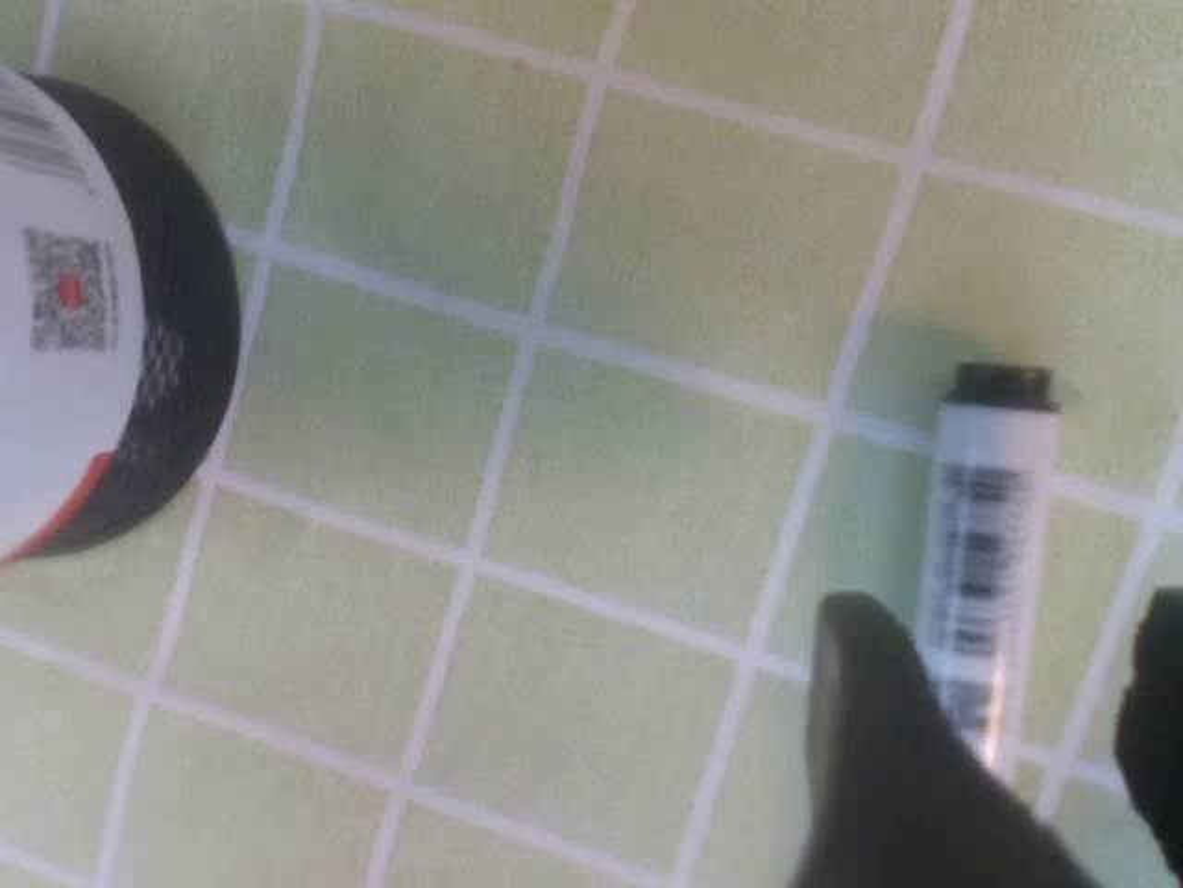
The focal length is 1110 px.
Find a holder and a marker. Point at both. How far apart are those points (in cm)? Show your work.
Holder: pixel (93, 315), depth ≈ 14.9 cm
Marker: pixel (989, 557), depth ≈ 16.8 cm
Gap in the image plane ≈ 13.0 cm
Depth gap = 16.8 - 14.9 = 1.9 cm
Total distance = √(gap in the image plane² + depth gap²) = √(13.0² + 1.9²) = 13.1 cm
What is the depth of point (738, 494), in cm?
18.1
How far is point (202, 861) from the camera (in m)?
0.207
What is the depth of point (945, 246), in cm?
17.1
